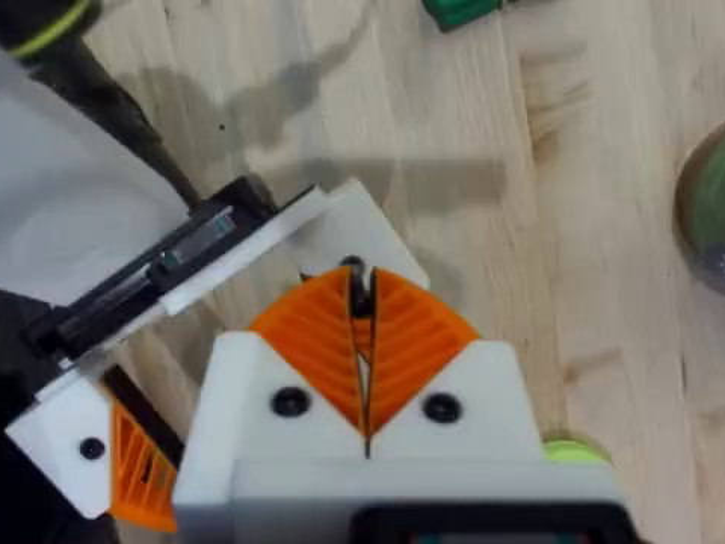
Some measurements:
* **sensor-to-point column 576, row 310 distance (centimeters):** 41
* **measured depth of point column 692, row 416 (centimeters):** 43
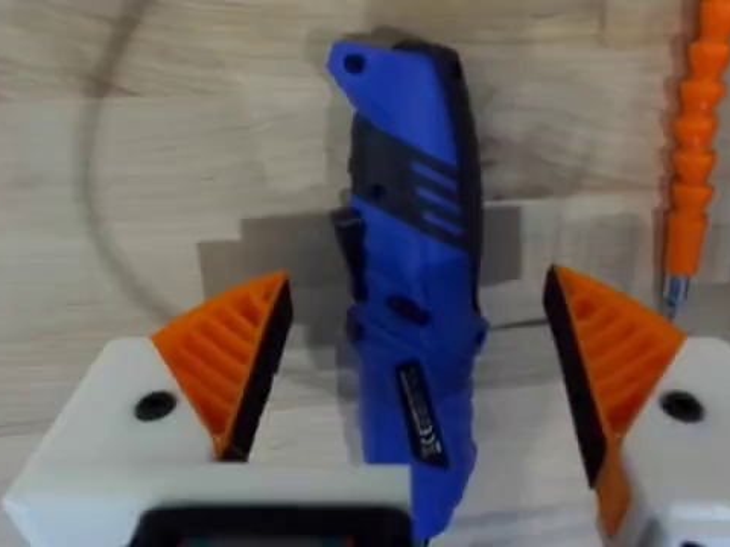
* **sensor-to-point column 645, row 278 distance (centimeters):** 24
* **measured depth of point column 441, row 464 (centimeters):** 22
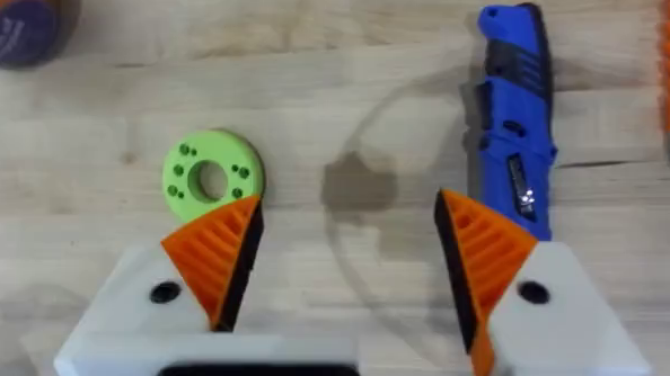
* **sensor-to-point column 617, row 258 distance (centimeters):** 33
* **measured depth of point column 80, row 126 (centimeters):** 40
